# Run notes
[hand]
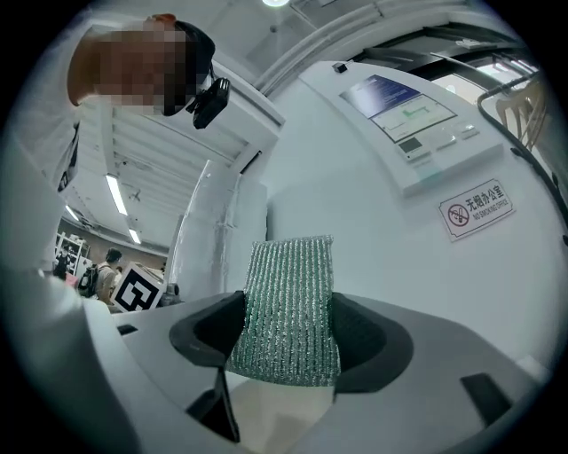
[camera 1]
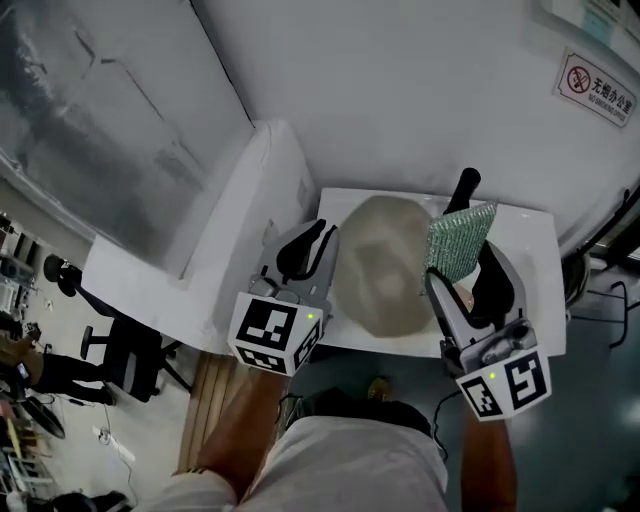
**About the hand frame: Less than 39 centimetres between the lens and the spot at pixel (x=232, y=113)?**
No.

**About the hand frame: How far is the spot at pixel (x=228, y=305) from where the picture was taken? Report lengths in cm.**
I'd estimate 6.9 centimetres.

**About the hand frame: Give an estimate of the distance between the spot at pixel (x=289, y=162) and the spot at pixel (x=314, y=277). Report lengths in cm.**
Somewhere around 86.7 centimetres.

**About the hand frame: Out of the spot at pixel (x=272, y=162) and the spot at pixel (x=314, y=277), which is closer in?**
It's the spot at pixel (x=314, y=277).

